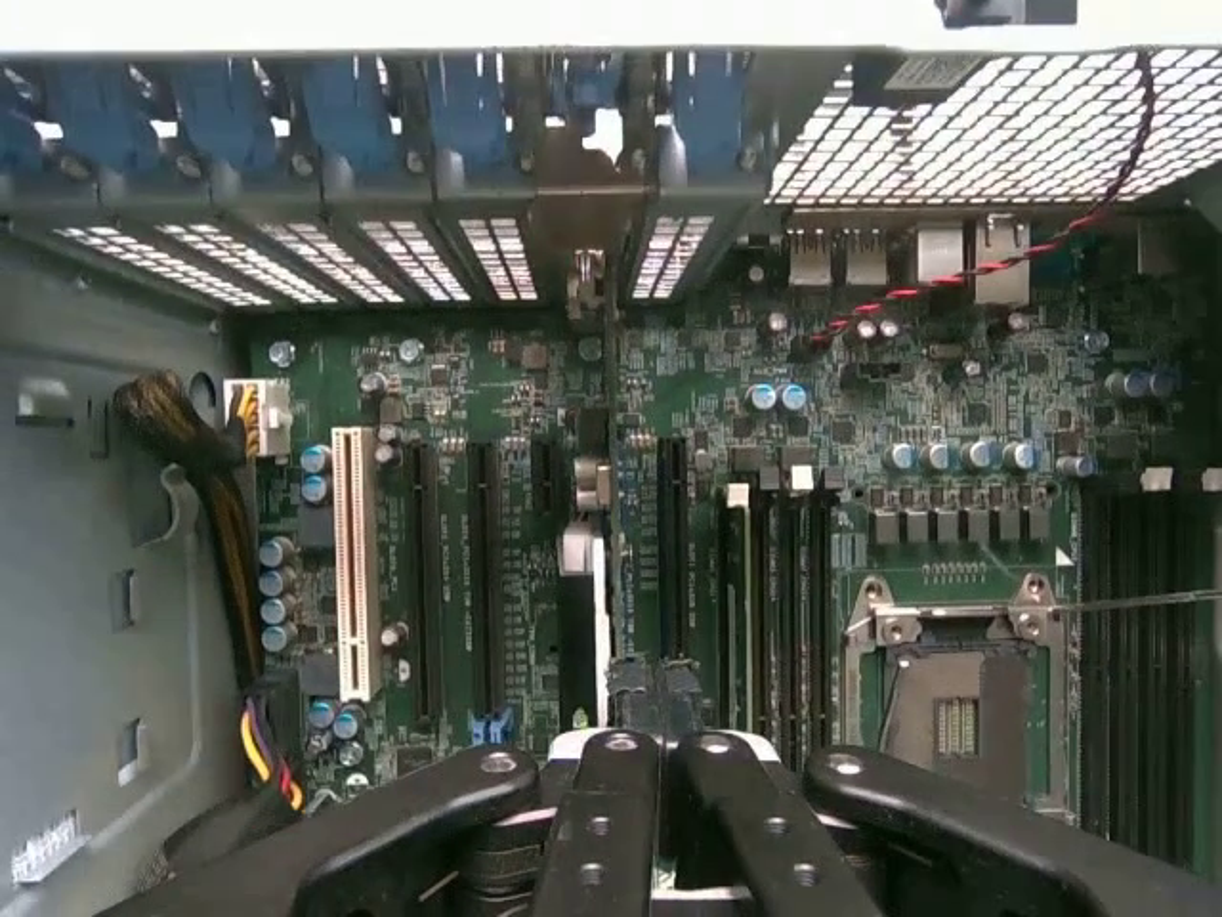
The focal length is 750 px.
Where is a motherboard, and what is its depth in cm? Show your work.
Position in the image: (842, 486)
Endpoints: (260, 530), (1079, 530)
Size in pixels = 1079 - 260 = 819 px
Actual size ≈ 27.4 cm
Depth = focal length * actual size / size in pixels = 750 * 27.4 / 819 = 25.1 cm
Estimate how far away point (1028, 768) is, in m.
0.25
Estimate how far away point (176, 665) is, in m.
0.21
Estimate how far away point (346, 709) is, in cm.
24.3
